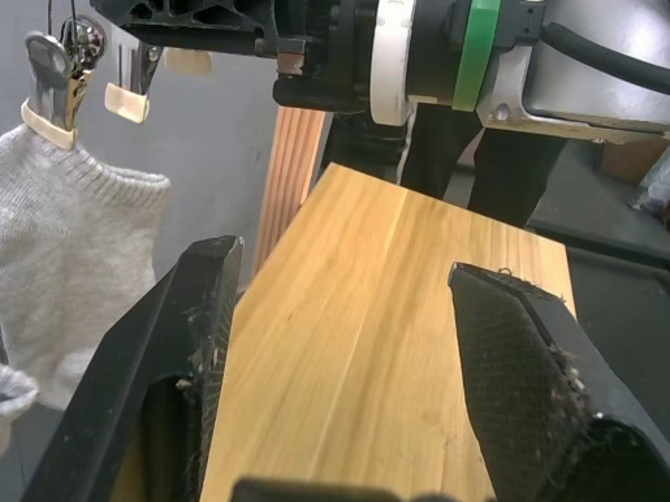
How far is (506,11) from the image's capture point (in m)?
0.140

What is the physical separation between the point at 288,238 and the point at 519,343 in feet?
1.528

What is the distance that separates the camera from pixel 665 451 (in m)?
0.060

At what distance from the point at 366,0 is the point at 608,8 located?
0.066 meters

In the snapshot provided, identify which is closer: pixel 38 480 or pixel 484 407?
pixel 38 480

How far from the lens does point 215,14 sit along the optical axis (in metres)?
0.148

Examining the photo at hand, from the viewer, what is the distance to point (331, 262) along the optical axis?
51.2cm

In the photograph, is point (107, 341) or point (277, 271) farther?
point (277, 271)

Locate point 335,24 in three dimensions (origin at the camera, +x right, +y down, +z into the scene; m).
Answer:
(0.000, -0.068, 0.150)

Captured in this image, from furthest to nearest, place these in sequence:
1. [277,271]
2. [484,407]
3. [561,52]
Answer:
[277,271] > [561,52] > [484,407]

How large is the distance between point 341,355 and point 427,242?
188 mm

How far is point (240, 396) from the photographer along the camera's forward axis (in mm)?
375

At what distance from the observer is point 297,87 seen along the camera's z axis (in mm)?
166

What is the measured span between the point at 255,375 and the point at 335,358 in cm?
6.5

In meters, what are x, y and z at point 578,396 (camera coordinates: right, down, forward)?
(0.030, 0.018, 0.064)

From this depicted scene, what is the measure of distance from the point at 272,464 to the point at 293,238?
25.2 centimetres

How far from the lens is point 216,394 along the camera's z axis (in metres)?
0.073

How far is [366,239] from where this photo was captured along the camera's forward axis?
547 millimetres

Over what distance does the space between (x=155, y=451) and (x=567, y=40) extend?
140 mm

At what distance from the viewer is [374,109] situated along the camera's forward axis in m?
0.166

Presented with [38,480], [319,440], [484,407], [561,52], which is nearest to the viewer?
[38,480]

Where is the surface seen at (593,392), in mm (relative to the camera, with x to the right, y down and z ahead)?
(32, 17, 64)

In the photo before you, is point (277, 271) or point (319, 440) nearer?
point (319, 440)
